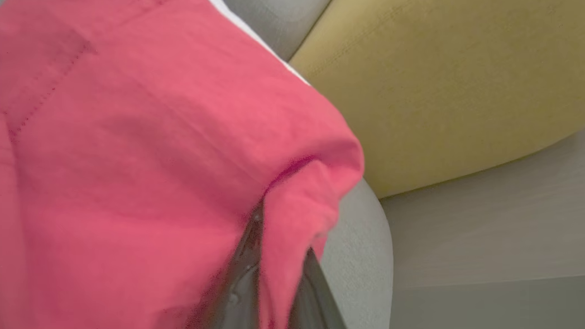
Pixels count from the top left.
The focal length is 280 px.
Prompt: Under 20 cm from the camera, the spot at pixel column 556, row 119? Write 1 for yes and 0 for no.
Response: 0

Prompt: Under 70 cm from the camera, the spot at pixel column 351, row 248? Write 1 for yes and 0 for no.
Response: 1

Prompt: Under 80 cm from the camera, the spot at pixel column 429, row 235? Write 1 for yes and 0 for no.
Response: 1

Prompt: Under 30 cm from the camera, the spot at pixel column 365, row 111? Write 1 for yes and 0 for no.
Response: 0

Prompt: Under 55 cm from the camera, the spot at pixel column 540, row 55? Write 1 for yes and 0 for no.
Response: 1

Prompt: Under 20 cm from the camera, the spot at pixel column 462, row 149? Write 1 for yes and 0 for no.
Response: 0

